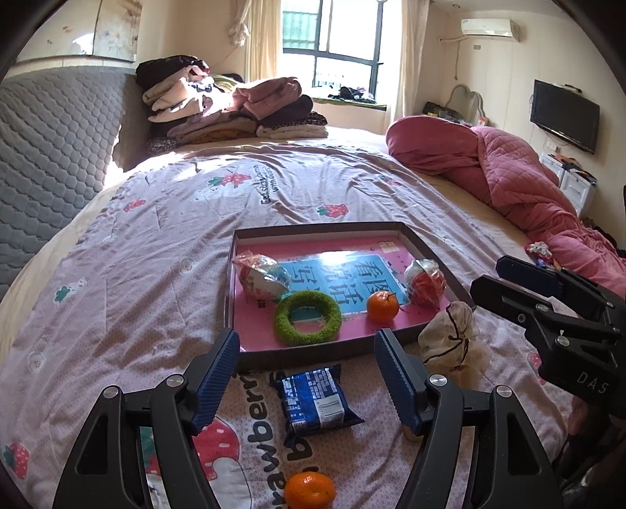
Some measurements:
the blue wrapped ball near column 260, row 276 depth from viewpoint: 26.5 centimetres
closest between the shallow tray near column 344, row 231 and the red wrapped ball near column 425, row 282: the red wrapped ball
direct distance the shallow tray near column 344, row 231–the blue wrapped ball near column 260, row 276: 20.2 centimetres
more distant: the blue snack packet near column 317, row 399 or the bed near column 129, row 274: the bed
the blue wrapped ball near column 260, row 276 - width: 5.2 centimetres
